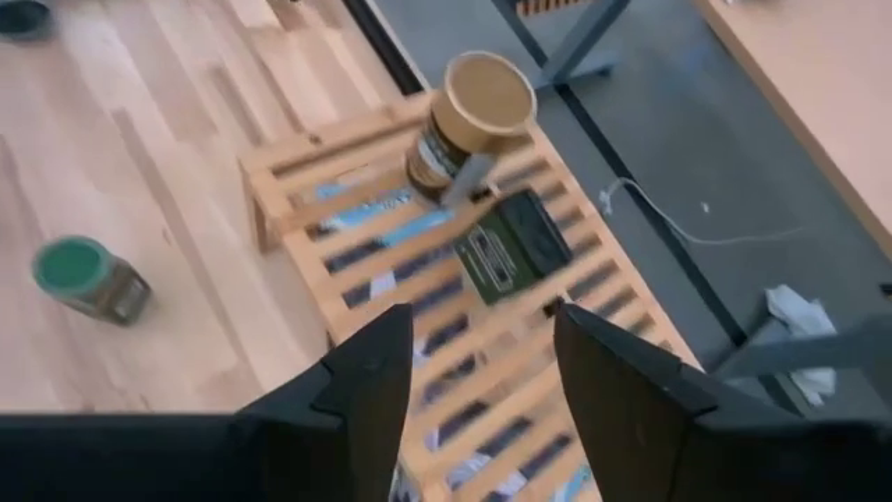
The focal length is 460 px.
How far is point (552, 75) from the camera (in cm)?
160.1
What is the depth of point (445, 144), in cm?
27.9
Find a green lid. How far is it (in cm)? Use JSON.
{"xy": [73, 262], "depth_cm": 31.8}
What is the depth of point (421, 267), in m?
0.341
